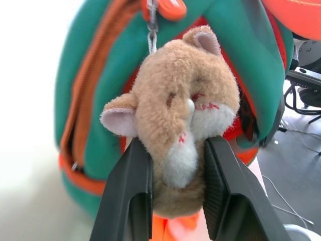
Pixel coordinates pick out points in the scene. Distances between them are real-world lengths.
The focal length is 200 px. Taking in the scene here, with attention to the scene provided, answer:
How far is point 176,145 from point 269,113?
0.091 meters

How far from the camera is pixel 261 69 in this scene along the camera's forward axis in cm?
11.9

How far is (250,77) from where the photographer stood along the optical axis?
120 millimetres

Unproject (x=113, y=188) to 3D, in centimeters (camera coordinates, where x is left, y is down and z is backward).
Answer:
(1.5, 2.1, -6.1)

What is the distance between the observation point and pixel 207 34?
0.079 meters

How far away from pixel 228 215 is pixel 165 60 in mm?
57

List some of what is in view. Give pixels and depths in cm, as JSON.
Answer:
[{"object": "plush toy", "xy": [179, 107], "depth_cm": 7.0}]

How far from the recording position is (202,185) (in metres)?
0.075

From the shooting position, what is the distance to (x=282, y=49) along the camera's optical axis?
13.2cm

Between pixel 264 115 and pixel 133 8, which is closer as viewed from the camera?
pixel 133 8

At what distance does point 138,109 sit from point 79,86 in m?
0.047

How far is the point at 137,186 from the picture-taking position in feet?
0.195

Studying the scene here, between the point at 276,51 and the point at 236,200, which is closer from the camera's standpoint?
the point at 236,200

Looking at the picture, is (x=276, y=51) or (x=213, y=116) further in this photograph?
(x=276, y=51)

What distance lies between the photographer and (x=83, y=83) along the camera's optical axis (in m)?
0.102

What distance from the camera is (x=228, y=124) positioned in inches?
3.19

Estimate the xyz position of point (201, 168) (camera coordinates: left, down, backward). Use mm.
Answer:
(-16, 18, -76)

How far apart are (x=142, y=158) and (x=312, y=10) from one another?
0.364ft
